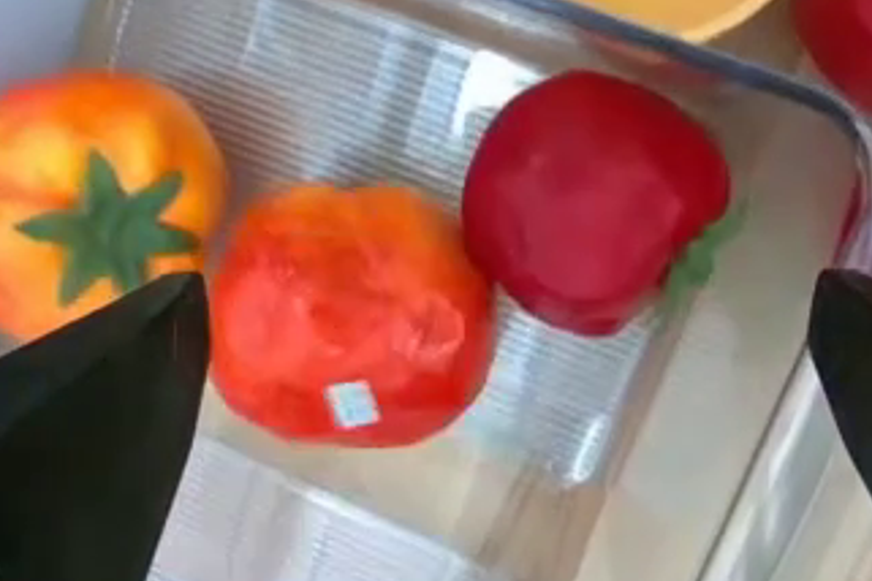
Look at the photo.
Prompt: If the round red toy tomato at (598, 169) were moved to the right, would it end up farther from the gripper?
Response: yes

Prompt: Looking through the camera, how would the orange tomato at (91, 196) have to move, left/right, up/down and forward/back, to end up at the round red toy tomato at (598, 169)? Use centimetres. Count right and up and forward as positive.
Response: [12.8, 0.7, -2.5]

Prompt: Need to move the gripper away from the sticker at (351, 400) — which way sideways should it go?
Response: right

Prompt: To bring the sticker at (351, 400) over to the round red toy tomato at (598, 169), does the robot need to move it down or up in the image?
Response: up

